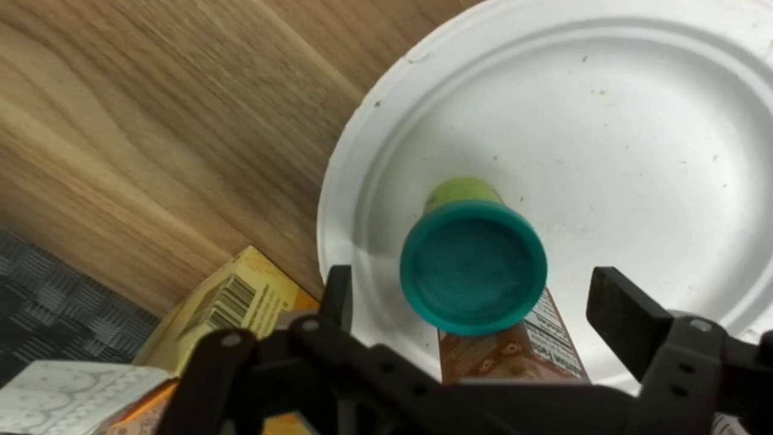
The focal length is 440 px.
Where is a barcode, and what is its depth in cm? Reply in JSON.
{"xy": [233, 299], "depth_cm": 18.6}
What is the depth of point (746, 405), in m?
0.113
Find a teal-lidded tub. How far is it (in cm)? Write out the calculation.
Location: (473, 268)
Edge pixels: (399, 273), (546, 262)
Apparent size = √((546 − 399)² + (273 − 262)²) = 147 px
Actual size ≈ 4.8 cm
Depth = focal length × actual size / apparent size = 440 × 4.8 / 147 = 14.4 cm
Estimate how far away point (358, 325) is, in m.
0.220
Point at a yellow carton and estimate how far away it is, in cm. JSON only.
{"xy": [263, 320], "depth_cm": 19.4}
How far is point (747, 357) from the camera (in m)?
0.111
